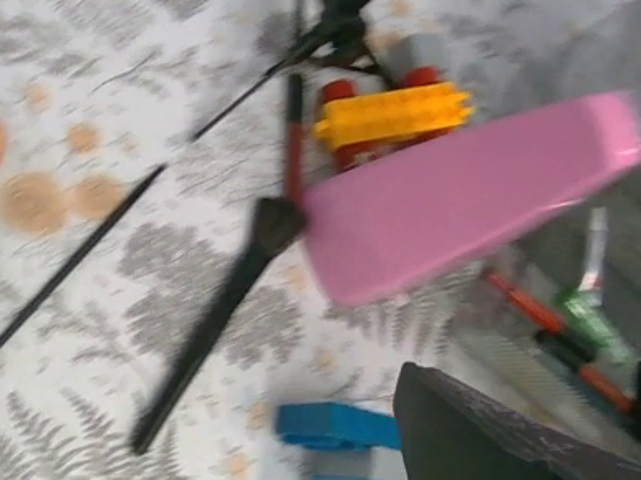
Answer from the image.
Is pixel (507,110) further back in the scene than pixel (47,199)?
yes
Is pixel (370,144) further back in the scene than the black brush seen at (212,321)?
yes
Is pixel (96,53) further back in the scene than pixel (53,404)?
yes
